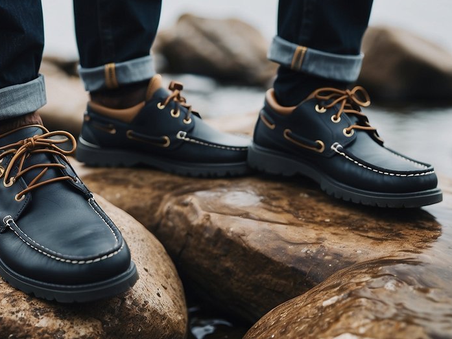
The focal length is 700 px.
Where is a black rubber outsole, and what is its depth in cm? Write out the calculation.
Position in the image: (334, 186)
Edge pixels: (248, 158), (438, 202)
Size in pixels = sqrt((438 - 248)^2 + (202 - 158)^2) = 195 px
Physical size ≈ 26.8 cm
Distance = focal length * physical size / size in pixels = 700 * 26.8 / 195 = 96.2 cm
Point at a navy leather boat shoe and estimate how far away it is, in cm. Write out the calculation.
Position in the image: (339, 151)
Edge pixels: (259, 116), (441, 196)
Size in pixels = sqrt((441 - 259)^2 + (196 - 116)^2) = 199 px
Physical size ≈ 27.3 cm
Distance = focal length * physical size / size in pixels = 700 * 27.3 / 199 = 96.0 cm
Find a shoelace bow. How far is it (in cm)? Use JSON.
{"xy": [25, 153], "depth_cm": 82.4}
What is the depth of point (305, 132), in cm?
98.0
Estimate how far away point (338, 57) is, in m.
0.960
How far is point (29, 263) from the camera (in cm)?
76.3
